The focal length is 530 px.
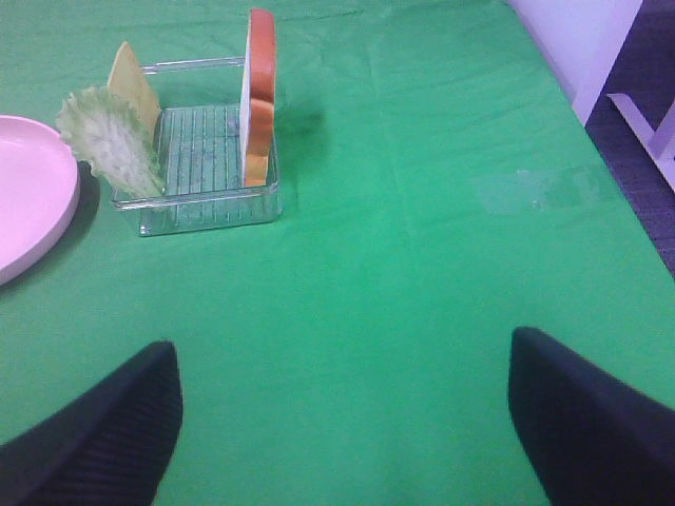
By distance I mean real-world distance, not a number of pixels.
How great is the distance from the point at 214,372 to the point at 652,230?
1202mm

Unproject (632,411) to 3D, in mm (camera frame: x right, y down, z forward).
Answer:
(45, 27, 82)

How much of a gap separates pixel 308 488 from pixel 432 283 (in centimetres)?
17.6

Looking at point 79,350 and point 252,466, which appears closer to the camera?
point 252,466

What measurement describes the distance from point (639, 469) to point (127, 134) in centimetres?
43.5

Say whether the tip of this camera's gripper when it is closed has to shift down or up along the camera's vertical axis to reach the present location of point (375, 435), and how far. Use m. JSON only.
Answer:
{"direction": "down", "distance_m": 0.100}

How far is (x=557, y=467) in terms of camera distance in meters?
0.100

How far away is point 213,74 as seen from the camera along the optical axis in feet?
1.964

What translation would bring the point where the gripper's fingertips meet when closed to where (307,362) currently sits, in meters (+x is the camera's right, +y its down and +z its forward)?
(-0.022, 0.060, 0.256)

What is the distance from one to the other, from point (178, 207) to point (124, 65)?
0.505 feet

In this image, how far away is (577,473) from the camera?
93mm

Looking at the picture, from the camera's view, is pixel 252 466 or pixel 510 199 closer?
pixel 252 466

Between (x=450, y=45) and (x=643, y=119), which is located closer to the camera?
(x=450, y=45)

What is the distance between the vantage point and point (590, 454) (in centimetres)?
8.8

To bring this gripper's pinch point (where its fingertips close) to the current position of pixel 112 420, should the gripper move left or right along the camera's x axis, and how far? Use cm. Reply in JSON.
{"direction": "left", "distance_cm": 3.7}

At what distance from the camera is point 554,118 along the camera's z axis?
21.50 inches

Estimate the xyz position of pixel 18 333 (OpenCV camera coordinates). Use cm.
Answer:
(-23.6, 7.4, 39.3)

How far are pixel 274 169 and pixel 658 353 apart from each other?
32.9 cm

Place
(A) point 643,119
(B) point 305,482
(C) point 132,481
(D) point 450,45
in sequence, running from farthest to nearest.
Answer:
1. (A) point 643,119
2. (D) point 450,45
3. (B) point 305,482
4. (C) point 132,481

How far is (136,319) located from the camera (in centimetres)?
39.9

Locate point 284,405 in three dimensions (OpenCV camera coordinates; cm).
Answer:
(-3.6, 11.6, 35.7)

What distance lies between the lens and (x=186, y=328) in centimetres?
39.5

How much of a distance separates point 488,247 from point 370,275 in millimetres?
104

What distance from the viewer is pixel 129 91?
48.9cm

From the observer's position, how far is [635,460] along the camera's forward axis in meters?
0.075

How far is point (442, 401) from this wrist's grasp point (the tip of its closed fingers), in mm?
262

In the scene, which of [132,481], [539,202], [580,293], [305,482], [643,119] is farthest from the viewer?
[643,119]
